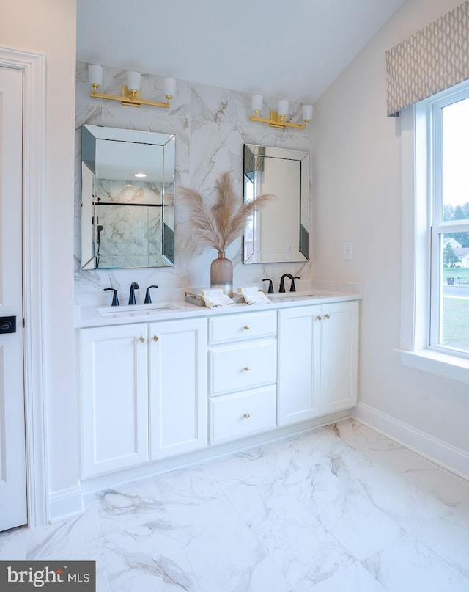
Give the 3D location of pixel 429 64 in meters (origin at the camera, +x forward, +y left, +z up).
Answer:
(2.06, -1.01, 1.20)

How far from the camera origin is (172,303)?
2479mm

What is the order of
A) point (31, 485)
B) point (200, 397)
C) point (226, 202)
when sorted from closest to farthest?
point (31, 485) < point (200, 397) < point (226, 202)

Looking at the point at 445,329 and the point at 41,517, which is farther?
the point at 445,329

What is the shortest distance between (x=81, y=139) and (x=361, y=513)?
2.42 meters

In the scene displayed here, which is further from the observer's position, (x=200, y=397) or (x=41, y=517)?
(x=200, y=397)

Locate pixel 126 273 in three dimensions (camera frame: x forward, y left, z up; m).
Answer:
(2.44, 0.67, 0.14)

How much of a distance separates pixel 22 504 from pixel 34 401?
455 mm

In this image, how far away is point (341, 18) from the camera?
2.36 m

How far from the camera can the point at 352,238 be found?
274 centimetres

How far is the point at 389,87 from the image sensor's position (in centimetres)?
231

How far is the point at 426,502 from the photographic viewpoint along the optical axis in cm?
187

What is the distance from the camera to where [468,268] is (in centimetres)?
212

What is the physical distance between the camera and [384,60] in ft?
7.95

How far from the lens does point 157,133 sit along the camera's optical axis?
2.46 metres

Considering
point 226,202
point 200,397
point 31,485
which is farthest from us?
point 226,202

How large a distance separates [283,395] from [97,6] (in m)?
2.36

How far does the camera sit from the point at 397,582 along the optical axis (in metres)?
1.41

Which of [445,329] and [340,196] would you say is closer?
[445,329]

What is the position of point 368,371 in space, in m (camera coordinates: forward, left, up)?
(2.70, -0.91, -0.52)

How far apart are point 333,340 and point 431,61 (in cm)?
165

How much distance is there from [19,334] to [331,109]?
2.52 m

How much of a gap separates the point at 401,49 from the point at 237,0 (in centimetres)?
95
